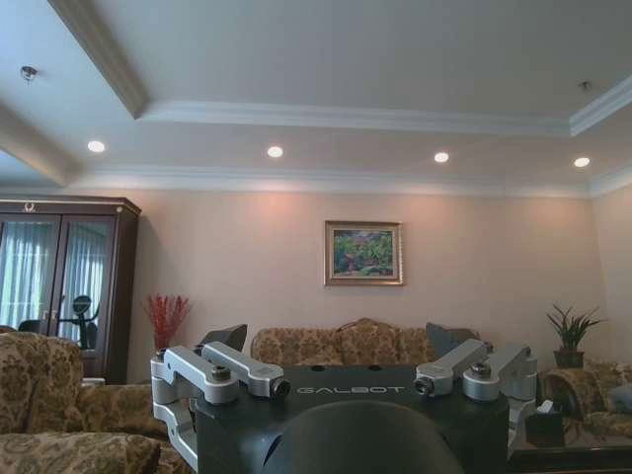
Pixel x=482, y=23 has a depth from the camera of 212 centimetres.
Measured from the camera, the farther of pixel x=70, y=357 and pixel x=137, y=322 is pixel x=137, y=322.
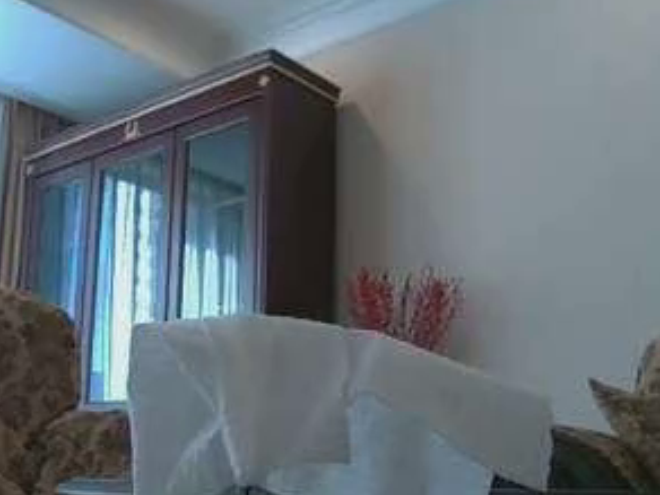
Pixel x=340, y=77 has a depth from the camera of 362 centimetres.
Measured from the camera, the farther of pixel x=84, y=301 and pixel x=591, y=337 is pixel x=84, y=301.
